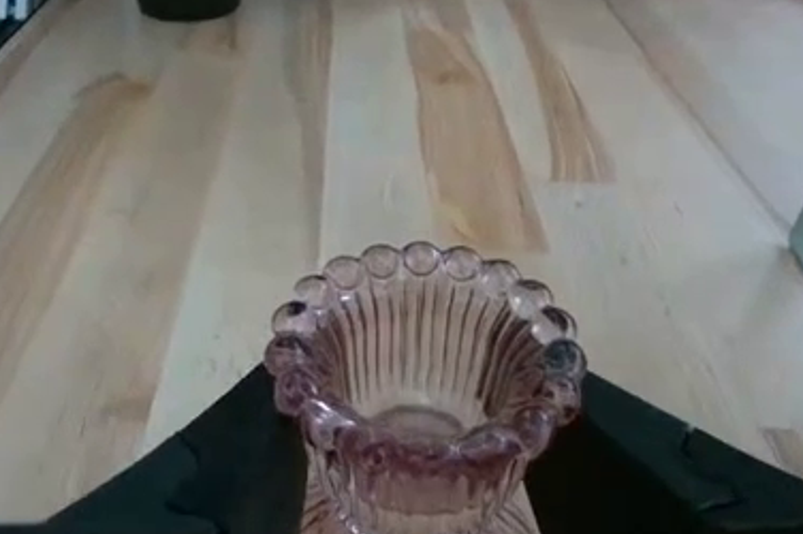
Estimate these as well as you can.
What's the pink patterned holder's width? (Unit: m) 0.038 m
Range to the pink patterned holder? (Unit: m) 0.107 m
